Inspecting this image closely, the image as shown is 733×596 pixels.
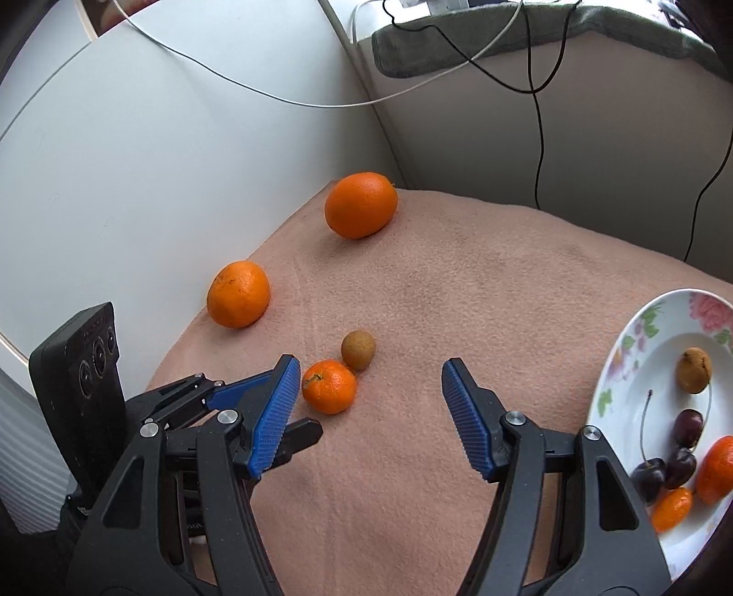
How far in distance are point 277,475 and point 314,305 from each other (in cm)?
15.2

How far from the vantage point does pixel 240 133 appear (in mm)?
277

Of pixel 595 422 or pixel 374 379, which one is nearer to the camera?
pixel 595 422

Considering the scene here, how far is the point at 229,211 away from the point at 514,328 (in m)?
0.32

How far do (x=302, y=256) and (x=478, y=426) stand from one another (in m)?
0.28

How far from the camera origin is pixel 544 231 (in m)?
0.20

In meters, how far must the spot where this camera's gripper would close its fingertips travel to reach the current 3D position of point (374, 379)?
0.06

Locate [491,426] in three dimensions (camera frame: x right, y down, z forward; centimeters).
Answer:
(3.6, 4.0, 7.1)

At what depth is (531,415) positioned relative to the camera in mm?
130

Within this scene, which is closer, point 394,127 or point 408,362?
point 408,362

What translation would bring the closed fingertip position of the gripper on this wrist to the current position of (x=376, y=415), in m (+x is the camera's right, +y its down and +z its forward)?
(0.004, 0.045, 0.041)

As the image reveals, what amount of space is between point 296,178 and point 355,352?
0.28 m

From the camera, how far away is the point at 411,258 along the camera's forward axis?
24.3 centimetres

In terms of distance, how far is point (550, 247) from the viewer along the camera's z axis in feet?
0.62

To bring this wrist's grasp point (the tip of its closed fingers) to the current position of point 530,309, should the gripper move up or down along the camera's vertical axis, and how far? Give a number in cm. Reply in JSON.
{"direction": "up", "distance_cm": 2.4}

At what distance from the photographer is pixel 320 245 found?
31.2 centimetres

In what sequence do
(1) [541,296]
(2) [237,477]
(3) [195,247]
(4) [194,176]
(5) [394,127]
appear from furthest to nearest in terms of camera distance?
(5) [394,127], (3) [195,247], (4) [194,176], (1) [541,296], (2) [237,477]

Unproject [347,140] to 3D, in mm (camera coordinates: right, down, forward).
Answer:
(-33, -232, 396)

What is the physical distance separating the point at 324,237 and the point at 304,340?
0.13 meters

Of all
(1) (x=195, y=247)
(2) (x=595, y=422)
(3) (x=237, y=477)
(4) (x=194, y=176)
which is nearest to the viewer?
(3) (x=237, y=477)

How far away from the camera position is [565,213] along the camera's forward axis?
0.31 m

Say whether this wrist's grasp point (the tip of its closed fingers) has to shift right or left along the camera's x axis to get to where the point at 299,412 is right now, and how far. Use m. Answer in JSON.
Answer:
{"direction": "left", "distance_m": 0.052}

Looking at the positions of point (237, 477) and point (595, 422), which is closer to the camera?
point (237, 477)

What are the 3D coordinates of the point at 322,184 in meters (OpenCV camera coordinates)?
(-0.069, -0.156, 0.391)

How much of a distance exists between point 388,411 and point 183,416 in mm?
136

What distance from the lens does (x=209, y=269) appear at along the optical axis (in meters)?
0.31

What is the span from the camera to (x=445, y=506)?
0.384 ft
